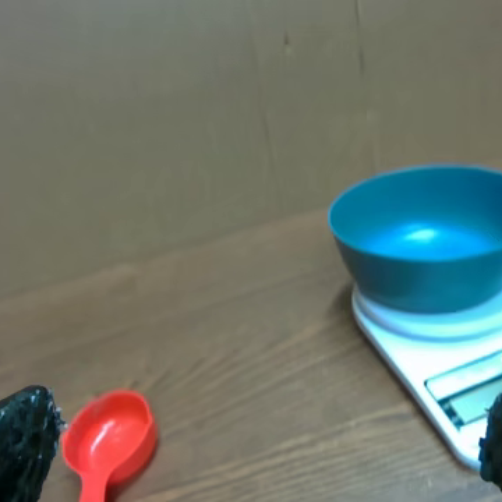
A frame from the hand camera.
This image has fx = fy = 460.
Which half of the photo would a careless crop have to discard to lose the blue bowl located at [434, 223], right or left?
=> Right.
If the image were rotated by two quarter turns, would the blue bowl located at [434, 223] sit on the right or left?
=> Left.
